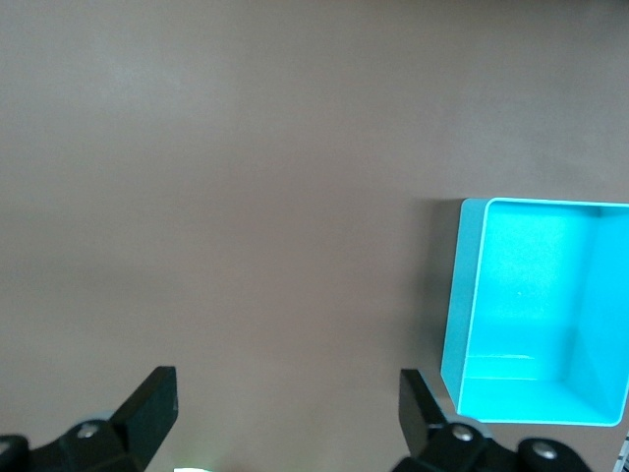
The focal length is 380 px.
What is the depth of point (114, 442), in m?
0.105
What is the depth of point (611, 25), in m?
0.530
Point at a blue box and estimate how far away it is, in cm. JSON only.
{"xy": [536, 349], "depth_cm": 63.0}
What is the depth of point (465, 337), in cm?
53.6
